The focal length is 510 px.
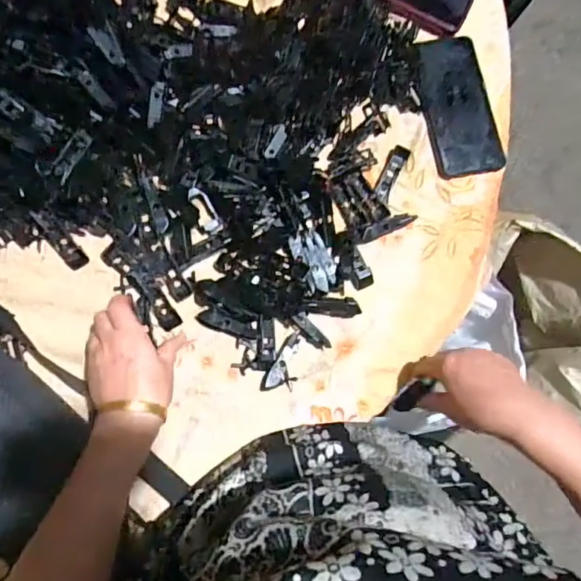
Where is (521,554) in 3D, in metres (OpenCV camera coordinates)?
(0.169, 0.193, 0.370)

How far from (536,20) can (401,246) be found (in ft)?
4.308

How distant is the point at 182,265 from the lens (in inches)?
20.25

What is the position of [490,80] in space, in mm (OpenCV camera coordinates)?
(223, -234, 563)

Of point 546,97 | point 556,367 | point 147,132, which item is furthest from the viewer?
point 546,97

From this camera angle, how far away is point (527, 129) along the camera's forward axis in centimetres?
155.2

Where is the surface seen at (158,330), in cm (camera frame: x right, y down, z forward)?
(-13.4, 4.0, 51.1)

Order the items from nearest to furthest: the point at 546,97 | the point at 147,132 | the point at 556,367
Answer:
the point at 147,132, the point at 556,367, the point at 546,97

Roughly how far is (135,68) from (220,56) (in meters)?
0.086

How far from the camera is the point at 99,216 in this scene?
511 millimetres

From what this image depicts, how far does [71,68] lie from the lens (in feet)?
1.587

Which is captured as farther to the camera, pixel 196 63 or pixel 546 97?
pixel 546 97

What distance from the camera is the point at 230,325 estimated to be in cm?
50.6

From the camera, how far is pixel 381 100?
0.550 meters

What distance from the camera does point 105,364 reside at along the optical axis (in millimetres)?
423

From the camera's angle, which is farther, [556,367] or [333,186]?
[556,367]

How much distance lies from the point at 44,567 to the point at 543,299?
2.747ft

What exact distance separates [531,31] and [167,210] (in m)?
1.418

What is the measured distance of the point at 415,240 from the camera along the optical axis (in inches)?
21.56

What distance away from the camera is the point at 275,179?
52.2 centimetres

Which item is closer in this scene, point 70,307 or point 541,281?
point 70,307

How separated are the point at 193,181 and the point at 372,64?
22.7 centimetres

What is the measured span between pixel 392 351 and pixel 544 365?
1.566 feet
